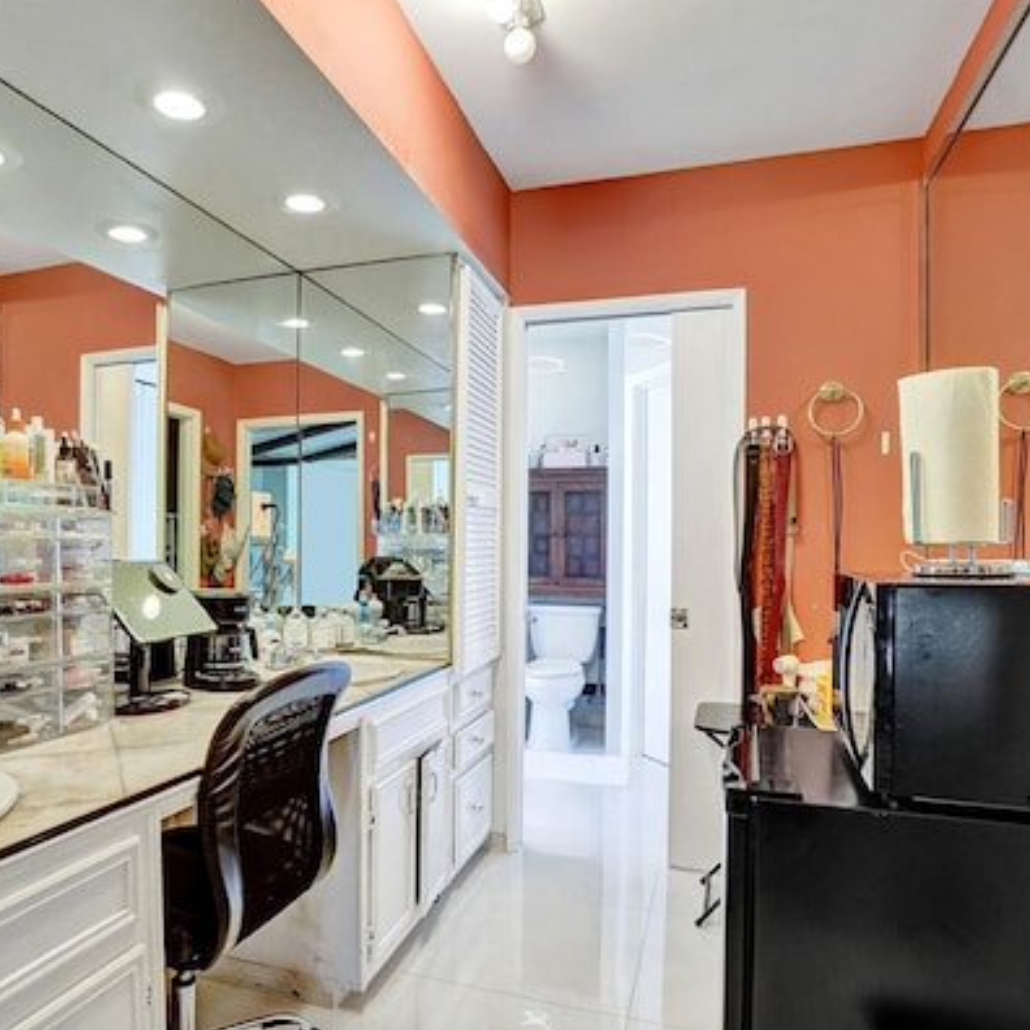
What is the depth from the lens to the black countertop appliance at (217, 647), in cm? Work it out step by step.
Edges: (218, 588), (218, 692)
Physical span parallel to the image plane ≈ 30.3 cm
Span in pixels = 692 - 588 = 104 px
Focal length ≈ 760 px
Distance = focal length · physical span / span in pixels = 760 · 30.3 / 104 = 221.4 cm
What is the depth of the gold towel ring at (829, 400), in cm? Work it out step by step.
Edges: (811, 395), (859, 430)
Physical span parallel to the image plane ≈ 21.3 cm
Span in pixels = √((859 - 811)² + (430 - 395)²) = 59 px
Distance = focal length · physical span / span in pixels = 760 · 21.3 / 59 = 274.4 cm
